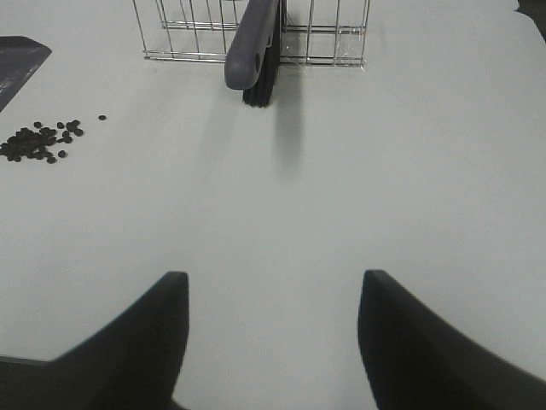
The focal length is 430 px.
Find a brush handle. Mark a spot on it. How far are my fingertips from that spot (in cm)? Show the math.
Where the fingertips would meet: at (273, 301), depth ≈ 12.0 cm
Brush handle: at (252, 38), depth ≈ 36.3 cm
Ahead = object depth - fingertip depth = 36.3 - 12.0 = 24.3 cm
Right of the fingertips ≈ -1.7 cm
Down from the fingertips ≈ -16.0 cm
Straight-line distance = sqrt(ahead^2 + right^2 + down^2) = sqrt(24.3^2 + (-1.7)^2 + (-16.0)^2) = 29.1 cm
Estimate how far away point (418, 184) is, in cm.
43.9
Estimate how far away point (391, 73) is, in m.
0.56
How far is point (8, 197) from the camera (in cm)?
43.6
